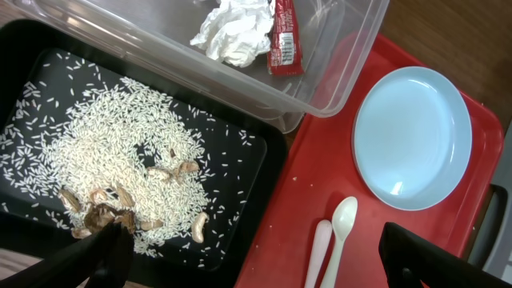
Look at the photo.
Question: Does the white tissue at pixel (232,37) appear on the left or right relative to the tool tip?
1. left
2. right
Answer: 1. left

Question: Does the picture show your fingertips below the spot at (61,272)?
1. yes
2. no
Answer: 2. no

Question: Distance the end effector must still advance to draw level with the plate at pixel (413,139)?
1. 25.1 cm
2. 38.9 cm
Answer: 1. 25.1 cm

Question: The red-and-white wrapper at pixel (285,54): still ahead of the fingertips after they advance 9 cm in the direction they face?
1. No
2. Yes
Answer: 2. Yes

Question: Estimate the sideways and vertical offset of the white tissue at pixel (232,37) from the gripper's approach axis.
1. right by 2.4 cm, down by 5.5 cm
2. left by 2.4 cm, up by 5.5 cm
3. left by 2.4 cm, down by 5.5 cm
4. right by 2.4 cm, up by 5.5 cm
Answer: 2. left by 2.4 cm, up by 5.5 cm

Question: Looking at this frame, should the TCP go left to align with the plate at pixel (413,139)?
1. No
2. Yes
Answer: 1. No

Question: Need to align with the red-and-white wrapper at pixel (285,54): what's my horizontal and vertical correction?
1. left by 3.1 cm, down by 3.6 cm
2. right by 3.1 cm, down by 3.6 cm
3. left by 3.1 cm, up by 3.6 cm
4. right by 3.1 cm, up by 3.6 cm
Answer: 4. right by 3.1 cm, up by 3.6 cm

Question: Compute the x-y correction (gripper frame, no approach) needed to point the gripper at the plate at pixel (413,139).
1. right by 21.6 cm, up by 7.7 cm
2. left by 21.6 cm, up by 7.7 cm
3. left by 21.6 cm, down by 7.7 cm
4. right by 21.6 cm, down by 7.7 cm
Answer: 4. right by 21.6 cm, down by 7.7 cm

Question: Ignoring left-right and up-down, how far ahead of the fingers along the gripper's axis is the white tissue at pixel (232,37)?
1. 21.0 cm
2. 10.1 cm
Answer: 1. 21.0 cm

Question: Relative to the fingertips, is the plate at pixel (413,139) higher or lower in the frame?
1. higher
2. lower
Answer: 1. higher

